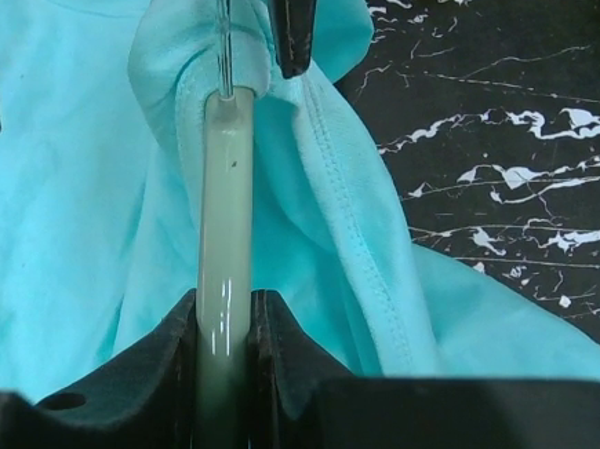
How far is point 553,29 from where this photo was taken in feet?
1.264

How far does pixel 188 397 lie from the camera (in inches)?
3.57

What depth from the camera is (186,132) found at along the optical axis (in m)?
0.143

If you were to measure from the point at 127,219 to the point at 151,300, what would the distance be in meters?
0.061

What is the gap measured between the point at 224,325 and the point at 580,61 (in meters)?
0.357

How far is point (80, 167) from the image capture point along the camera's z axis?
0.339 meters

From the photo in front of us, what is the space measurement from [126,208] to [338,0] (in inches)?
7.13

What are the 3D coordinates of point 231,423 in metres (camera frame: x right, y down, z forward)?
(-0.014, 0.039, 0.105)

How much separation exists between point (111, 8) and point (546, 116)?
309 millimetres

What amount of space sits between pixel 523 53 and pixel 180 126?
309 mm

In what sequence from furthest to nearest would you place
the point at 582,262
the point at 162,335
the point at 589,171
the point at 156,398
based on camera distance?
the point at 589,171 > the point at 582,262 > the point at 162,335 > the point at 156,398

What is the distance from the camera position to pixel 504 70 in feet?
1.223

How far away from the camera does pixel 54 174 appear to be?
1.104 feet

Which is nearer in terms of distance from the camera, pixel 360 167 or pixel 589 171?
pixel 360 167

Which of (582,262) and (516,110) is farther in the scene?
(516,110)

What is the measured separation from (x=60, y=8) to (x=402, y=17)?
0.813 ft

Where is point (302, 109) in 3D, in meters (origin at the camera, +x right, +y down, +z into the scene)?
(0.001, -0.033, 0.159)

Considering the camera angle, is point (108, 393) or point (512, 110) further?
point (512, 110)

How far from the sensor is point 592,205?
33.6 cm

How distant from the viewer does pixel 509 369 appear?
26.8cm

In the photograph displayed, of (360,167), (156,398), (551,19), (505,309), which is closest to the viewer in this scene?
(156,398)

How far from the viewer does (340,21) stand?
9.03 inches

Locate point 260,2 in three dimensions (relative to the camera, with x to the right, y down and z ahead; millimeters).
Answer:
(-11, -61, 149)
